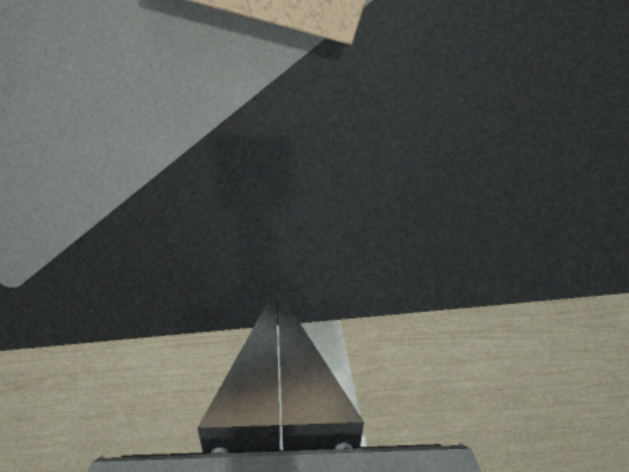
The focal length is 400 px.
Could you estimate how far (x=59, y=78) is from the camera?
0.683 ft

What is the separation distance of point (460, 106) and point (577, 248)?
6.17 inches

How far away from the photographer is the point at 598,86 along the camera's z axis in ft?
0.82

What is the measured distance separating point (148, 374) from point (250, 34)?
70.10 inches

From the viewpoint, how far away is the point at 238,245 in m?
0.29

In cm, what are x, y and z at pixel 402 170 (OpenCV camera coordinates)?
(5.7, -4.4, 26.7)

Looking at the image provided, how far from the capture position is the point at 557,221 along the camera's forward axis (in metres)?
0.30

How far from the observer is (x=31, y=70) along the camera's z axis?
0.20m

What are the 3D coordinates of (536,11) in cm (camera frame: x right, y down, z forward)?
(11.9, -12.2, 22.2)

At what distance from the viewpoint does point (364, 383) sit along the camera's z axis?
1.86 meters

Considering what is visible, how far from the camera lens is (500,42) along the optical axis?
22.9 cm

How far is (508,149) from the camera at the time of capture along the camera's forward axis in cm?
26.8

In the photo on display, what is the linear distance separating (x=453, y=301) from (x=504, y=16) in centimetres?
20.9

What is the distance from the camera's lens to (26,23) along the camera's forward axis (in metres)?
0.19

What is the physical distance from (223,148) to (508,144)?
0.596 feet

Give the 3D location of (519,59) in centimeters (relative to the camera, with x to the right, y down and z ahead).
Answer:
(11.6, -10.1, 23.6)
